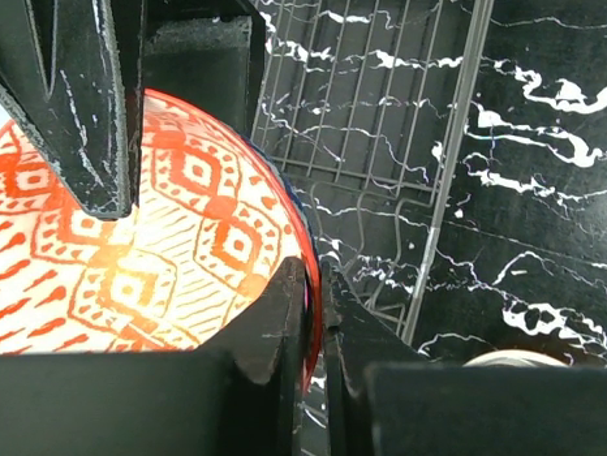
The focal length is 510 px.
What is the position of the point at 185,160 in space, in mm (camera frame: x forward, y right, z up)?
(174, -40, 23)

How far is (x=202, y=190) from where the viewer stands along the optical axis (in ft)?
0.59

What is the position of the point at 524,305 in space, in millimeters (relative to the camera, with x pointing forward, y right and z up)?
(381, 167, -59)

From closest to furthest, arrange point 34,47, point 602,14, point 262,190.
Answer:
point 34,47 < point 262,190 < point 602,14

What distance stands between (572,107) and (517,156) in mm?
53

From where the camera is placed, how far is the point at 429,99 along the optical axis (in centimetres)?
42.9

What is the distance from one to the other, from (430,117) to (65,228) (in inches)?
12.90

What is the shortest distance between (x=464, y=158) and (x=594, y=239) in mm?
115

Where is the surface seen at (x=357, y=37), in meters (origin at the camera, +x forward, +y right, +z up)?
(0.470, 0.051, 0.181)

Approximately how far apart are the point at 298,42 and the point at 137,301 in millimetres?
386

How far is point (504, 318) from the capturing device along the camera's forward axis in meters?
0.39

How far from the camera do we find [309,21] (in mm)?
501

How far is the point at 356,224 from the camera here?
46.1cm

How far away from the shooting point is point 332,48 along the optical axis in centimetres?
48.4

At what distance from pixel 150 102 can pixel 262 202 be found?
0.156ft

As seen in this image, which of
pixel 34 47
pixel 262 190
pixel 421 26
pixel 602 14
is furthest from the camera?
pixel 421 26

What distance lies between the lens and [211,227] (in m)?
0.18

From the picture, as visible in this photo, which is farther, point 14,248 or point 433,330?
point 433,330

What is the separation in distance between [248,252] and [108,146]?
0.223 ft

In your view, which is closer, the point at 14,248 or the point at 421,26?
the point at 14,248

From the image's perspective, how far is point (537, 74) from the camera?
1.254 ft

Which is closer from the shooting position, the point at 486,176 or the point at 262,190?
the point at 262,190

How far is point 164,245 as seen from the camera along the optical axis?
7.48 inches
